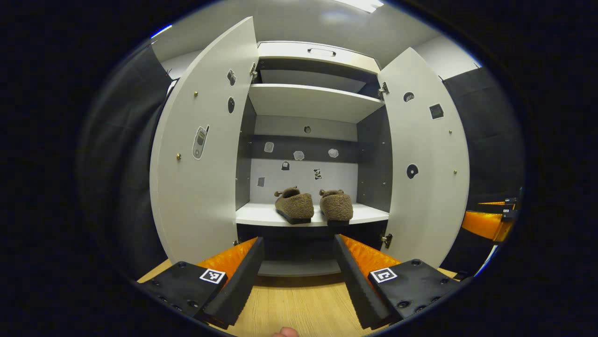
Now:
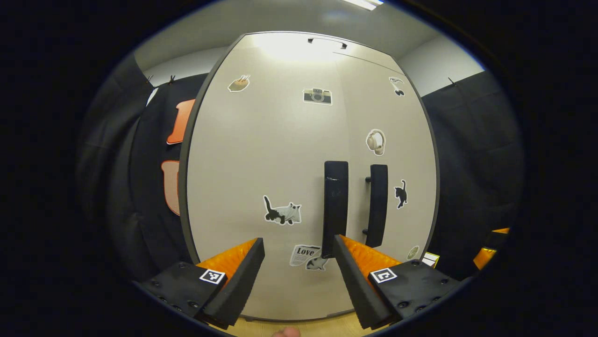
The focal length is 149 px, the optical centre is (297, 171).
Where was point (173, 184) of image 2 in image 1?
hidden
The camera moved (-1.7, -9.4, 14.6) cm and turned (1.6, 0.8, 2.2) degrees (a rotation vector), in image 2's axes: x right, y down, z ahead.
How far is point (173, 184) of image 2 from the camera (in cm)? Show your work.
In image 1: hidden, so can't triangulate
Estimated depth ≈ 57.2 cm
